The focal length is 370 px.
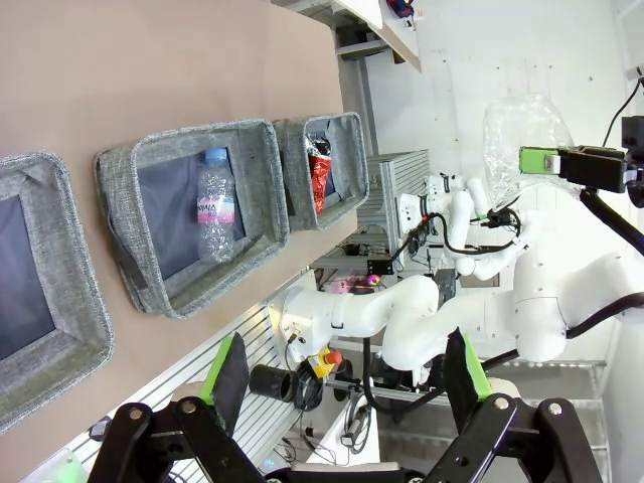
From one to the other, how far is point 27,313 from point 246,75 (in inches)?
20.90

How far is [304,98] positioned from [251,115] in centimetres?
21.0

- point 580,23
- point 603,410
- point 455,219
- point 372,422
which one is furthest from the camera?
point 603,410

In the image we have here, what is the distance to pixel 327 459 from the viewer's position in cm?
96.1

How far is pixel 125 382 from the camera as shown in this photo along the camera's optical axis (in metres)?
0.414

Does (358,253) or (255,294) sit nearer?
(255,294)

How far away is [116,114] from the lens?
1.296 ft

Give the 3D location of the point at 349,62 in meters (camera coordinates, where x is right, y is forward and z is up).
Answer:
(0.216, 3.054, 1.684)

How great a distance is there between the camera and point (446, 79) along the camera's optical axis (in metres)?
2.892

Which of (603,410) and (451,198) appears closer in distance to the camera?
(451,198)

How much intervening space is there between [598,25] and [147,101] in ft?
11.464

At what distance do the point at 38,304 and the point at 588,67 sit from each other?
3.541 metres

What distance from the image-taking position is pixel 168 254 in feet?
1.574

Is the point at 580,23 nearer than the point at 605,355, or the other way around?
the point at 580,23

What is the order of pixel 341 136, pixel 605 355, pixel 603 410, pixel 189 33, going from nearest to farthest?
pixel 189 33 < pixel 341 136 < pixel 603 410 < pixel 605 355

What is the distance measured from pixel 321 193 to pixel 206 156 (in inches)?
11.46

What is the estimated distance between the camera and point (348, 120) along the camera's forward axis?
864 mm

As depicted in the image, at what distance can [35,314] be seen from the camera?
0.304 meters

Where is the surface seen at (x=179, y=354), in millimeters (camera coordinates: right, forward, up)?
(-219, 503, -161)

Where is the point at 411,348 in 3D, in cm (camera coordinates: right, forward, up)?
(18.8, 77.5, -22.5)

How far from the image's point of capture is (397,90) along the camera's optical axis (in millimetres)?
3133

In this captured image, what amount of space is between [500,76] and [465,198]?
168.4cm

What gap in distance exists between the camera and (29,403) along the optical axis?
0.794 ft
